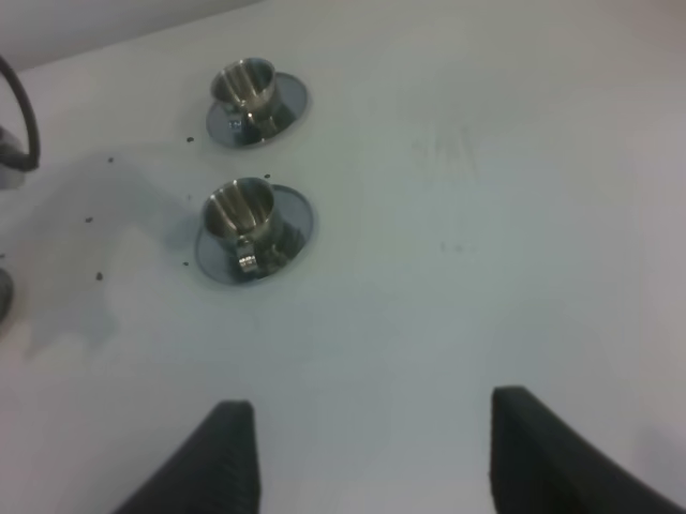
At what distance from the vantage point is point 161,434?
0.42 m

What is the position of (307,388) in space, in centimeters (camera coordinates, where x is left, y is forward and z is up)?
(2.2, 41.5, -8.2)

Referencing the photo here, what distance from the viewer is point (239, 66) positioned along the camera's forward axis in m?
0.55

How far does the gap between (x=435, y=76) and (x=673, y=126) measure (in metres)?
0.20

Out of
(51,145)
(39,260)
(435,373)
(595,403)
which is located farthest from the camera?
(51,145)

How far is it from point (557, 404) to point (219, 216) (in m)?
0.26

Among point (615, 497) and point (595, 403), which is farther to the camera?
point (595, 403)

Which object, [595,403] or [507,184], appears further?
[507,184]

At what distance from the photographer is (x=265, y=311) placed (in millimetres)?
461

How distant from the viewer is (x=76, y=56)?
0.74 meters

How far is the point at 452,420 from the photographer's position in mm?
380

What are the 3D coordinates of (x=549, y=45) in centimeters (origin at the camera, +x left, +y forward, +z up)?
(-17.9, 56.1, 18.6)

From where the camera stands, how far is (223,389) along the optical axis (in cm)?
42.9

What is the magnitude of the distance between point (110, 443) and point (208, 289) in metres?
0.13

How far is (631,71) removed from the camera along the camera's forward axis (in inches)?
20.40

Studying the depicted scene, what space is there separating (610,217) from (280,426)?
0.26 meters

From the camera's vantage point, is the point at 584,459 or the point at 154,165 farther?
the point at 154,165

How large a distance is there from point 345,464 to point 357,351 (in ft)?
0.24

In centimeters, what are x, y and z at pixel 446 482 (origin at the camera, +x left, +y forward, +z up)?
(-5.8, 35.9, -12.2)

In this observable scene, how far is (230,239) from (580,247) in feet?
0.77

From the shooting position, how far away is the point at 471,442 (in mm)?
369

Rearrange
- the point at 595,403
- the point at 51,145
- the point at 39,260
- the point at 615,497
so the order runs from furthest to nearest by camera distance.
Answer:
the point at 51,145 → the point at 39,260 → the point at 595,403 → the point at 615,497

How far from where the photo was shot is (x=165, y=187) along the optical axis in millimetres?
567
